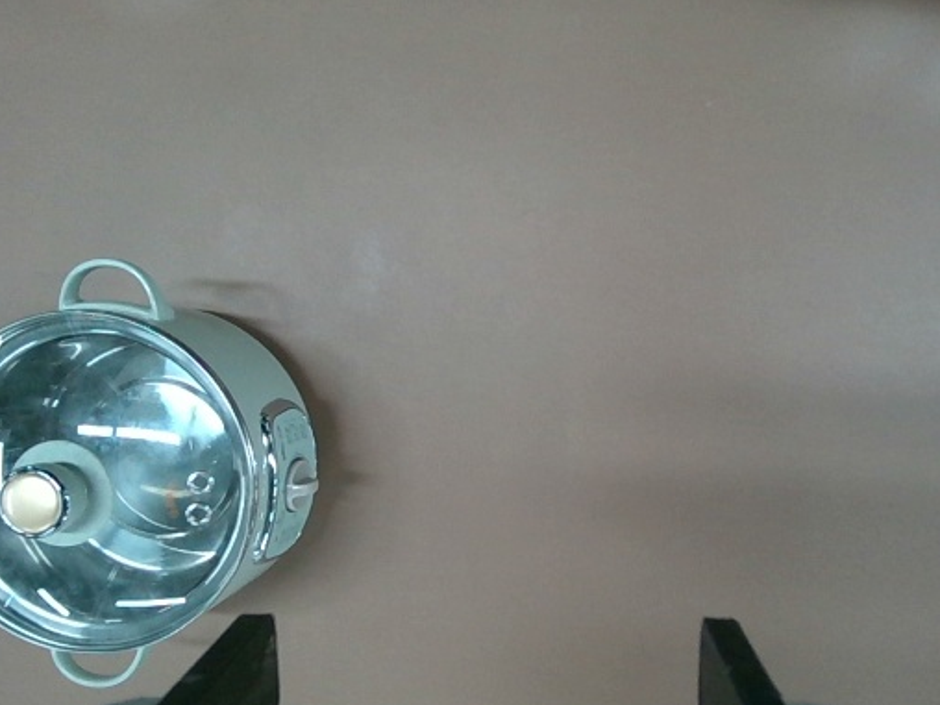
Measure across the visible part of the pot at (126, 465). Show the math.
Real span ≈ 23.6 cm
Opposite edges: (0, 330), (219, 600)
Span in the image = sqrt((219 - 0)^2 + (600 - 330)^2) = 348 px
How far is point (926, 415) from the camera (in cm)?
60.6
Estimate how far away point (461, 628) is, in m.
0.633
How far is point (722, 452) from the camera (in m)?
0.614
